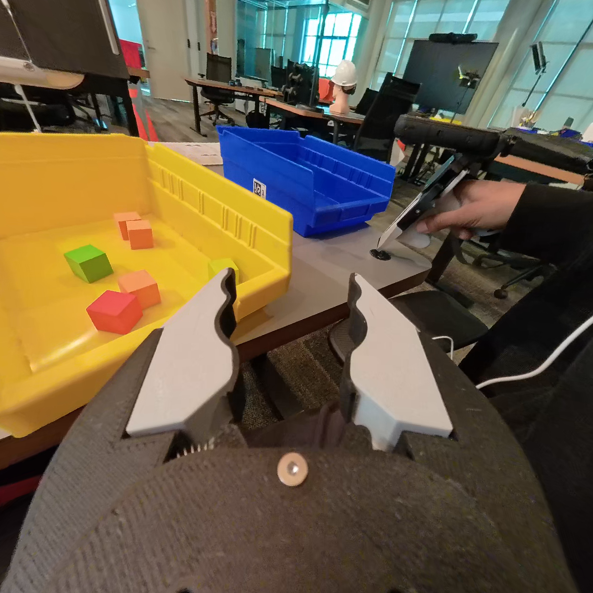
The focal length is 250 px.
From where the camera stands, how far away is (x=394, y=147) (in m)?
2.776

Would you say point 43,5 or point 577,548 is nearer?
point 577,548

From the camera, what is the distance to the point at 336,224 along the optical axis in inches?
16.79

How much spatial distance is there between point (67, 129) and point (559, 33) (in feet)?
25.008

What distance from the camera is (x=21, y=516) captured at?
26.6 cm

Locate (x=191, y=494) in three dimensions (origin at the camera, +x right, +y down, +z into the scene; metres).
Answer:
(-0.019, 0.037, 0.046)

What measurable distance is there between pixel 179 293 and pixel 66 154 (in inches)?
8.58

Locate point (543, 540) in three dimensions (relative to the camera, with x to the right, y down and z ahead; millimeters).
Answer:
(43, 43, 44)

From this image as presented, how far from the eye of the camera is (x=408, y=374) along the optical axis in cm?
7.5

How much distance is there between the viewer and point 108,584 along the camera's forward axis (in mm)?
37

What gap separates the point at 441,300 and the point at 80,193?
50.3 centimetres

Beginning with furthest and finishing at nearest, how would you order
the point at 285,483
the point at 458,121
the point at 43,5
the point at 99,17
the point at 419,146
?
the point at 458,121, the point at 419,146, the point at 99,17, the point at 43,5, the point at 285,483

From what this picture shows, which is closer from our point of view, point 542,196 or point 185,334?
point 185,334

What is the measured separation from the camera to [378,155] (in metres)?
2.195

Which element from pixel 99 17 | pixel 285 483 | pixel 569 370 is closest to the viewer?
pixel 285 483

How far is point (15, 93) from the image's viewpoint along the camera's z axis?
1.613 meters

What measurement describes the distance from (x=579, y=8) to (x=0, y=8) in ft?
24.716

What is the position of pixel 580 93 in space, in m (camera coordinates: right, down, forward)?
(4.896, -3.496, 4.358)

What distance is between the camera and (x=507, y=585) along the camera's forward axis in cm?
3.7

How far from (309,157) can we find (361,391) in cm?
62.9

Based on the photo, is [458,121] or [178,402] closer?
[178,402]

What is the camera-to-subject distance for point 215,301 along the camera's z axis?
0.105m

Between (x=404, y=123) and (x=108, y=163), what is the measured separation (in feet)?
1.220
